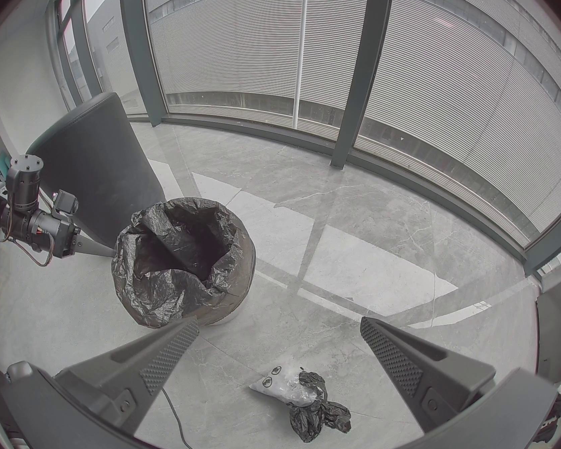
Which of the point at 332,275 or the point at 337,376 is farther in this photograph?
the point at 332,275

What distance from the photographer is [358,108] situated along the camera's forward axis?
0.577 m

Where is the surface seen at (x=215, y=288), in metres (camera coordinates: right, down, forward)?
(-0.085, 0.083, 0.208)

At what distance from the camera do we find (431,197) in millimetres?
713

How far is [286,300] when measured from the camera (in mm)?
436

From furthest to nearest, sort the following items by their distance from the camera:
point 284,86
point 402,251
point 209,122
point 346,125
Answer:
point 209,122 → point 284,86 → point 346,125 → point 402,251

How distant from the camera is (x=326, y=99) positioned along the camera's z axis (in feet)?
2.408

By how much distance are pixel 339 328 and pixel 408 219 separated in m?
0.531

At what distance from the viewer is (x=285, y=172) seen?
2.502ft

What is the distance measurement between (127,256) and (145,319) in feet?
0.377

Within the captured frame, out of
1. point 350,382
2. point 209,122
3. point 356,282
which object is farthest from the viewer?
point 209,122

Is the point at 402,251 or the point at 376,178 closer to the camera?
the point at 402,251

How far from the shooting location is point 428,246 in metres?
0.552

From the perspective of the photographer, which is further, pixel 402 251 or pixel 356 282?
pixel 402 251

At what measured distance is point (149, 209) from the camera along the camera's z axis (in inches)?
10.68

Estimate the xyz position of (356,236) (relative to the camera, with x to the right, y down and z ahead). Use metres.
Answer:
(0.260, 0.040, 0.566)

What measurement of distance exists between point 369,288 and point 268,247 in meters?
0.330

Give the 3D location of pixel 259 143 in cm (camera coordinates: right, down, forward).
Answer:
(-11.5, -45.4, 92.3)

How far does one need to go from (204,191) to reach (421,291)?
87.9cm

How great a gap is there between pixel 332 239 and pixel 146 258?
1.668ft

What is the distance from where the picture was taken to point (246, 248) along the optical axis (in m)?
0.257

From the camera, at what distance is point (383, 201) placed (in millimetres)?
684

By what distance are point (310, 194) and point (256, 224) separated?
24.9cm
